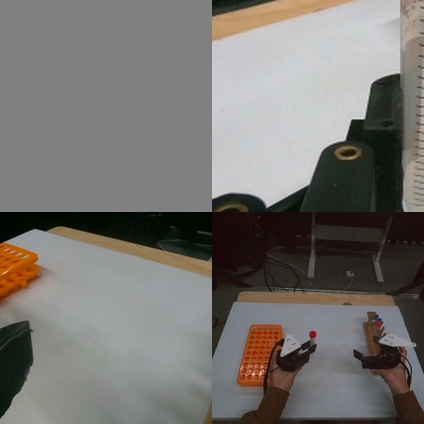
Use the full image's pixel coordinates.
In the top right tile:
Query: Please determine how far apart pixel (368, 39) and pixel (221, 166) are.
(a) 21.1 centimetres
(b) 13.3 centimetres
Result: a
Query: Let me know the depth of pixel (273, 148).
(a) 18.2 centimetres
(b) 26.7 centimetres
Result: b
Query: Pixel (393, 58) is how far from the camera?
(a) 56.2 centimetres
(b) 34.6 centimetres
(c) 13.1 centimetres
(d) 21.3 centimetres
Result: b
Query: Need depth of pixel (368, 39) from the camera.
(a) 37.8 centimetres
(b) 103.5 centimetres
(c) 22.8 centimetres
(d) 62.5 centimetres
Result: a
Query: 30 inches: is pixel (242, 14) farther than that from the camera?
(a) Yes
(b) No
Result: b
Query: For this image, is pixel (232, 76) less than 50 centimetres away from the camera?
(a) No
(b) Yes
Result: b
